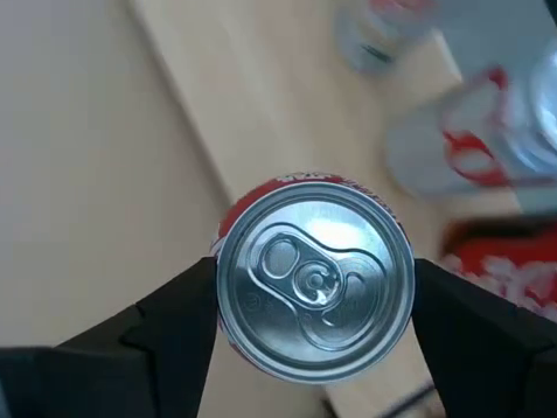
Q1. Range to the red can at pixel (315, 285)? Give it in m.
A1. 0.101

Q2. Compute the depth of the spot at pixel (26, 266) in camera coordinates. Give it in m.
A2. 0.236

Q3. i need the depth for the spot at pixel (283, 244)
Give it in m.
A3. 0.100

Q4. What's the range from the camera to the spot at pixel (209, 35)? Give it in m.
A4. 0.249

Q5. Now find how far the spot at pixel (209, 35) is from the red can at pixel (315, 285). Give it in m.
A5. 0.209

